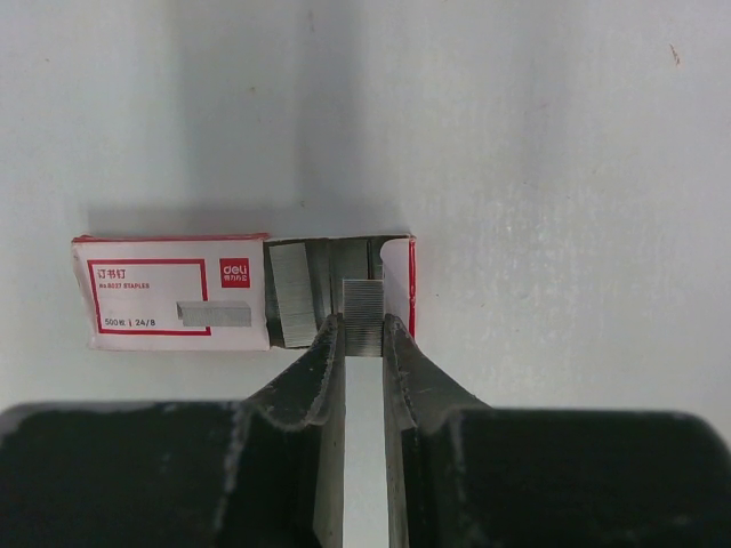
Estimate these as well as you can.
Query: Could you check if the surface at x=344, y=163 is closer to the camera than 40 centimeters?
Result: Yep
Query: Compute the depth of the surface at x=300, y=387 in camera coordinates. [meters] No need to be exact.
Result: 0.09 meters
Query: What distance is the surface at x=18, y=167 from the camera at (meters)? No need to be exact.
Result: 0.16 meters
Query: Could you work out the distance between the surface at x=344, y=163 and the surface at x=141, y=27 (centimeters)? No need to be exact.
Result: 8 centimeters
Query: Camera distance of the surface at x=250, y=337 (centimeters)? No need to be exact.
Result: 16 centimeters
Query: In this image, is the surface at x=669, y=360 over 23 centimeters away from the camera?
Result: Nope
